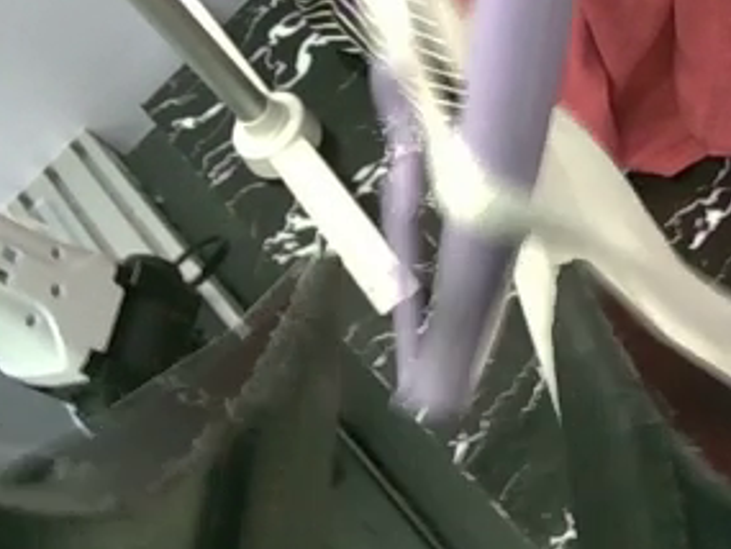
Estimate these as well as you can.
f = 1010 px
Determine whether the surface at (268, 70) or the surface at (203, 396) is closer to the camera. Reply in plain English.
The closer one is the surface at (203, 396).

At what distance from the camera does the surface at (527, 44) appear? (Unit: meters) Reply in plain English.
I'd estimate 0.111 m.

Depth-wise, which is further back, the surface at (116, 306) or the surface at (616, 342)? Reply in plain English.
Probably the surface at (116, 306).

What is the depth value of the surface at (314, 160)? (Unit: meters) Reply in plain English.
Its depth is about 0.679 m.

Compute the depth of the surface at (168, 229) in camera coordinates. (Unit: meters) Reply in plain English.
Depth: 0.753 m.

